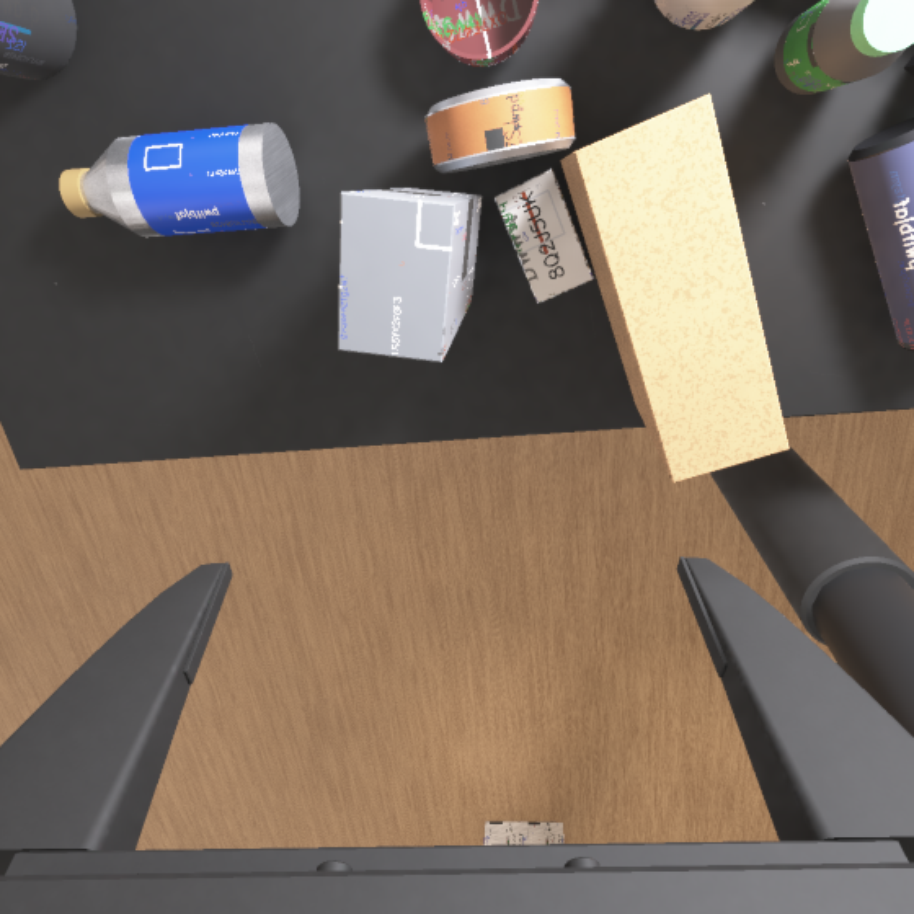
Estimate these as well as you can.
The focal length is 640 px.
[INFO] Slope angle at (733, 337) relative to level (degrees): 0°
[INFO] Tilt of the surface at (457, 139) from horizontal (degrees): 32°
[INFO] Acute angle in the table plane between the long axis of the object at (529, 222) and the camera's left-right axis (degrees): 65°
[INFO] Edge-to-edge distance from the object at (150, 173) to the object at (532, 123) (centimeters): 9.8 centimetres
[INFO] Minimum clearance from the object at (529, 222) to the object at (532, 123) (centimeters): 0.9 centimetres
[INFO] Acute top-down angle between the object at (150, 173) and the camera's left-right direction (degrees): 4°
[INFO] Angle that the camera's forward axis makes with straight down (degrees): 24°
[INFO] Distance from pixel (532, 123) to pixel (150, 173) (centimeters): 23.3 centimetres
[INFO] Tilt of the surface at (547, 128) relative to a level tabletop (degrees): 39°
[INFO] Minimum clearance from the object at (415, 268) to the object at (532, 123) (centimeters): 1.1 centimetres
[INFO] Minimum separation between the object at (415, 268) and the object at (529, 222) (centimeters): 0.9 centimetres
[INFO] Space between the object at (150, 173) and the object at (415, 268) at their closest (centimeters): 7.2 centimetres
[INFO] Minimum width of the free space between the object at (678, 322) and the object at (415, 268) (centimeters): 5.5 centimetres
